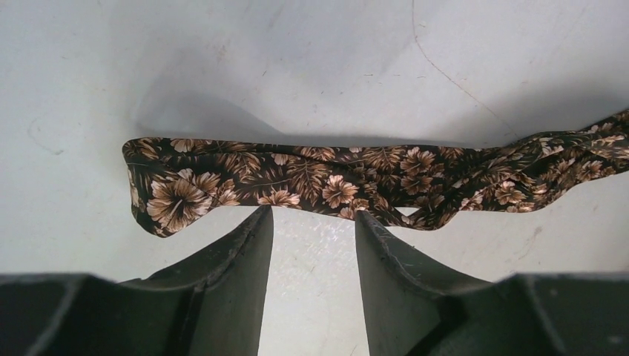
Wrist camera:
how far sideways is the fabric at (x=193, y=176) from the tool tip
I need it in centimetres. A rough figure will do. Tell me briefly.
Roughly 5 centimeters to the left.
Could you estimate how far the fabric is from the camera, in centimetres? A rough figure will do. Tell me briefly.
Its depth is about 14 centimeters.
